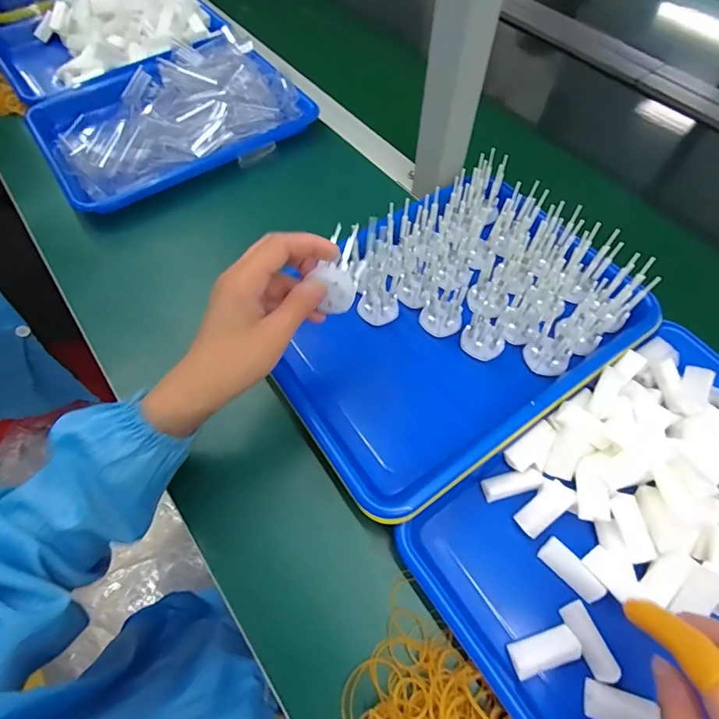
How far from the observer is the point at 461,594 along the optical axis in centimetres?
32.1

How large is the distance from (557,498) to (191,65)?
675 mm

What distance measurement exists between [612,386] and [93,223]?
58.3 cm

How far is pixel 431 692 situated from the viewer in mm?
282

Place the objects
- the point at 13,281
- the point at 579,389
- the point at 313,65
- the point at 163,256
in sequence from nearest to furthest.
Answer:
1. the point at 579,389
2. the point at 163,256
3. the point at 13,281
4. the point at 313,65

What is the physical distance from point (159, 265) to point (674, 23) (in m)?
1.973

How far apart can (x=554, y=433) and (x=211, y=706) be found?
0.313 metres

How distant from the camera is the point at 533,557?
1.083 ft

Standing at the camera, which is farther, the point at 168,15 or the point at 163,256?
the point at 168,15

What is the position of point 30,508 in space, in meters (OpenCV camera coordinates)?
(-0.213, 0.096, 0.280)

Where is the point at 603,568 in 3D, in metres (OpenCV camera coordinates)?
(0.183, 0.156, 0.325)

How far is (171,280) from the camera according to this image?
1.836 ft

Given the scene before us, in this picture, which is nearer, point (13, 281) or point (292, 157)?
point (292, 157)

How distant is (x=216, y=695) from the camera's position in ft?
0.976

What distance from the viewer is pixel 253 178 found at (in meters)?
0.572

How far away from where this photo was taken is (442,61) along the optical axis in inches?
15.33

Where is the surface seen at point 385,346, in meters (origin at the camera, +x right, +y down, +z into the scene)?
(0.025, -0.012, 0.418)

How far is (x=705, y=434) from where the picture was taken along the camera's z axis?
1.139ft

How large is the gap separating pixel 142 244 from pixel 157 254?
0.066 ft

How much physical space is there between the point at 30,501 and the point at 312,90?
58.9 centimetres

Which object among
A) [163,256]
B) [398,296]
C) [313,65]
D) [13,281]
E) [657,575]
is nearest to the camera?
[657,575]

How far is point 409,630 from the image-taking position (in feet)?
1.015

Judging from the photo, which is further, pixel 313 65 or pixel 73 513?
pixel 313 65
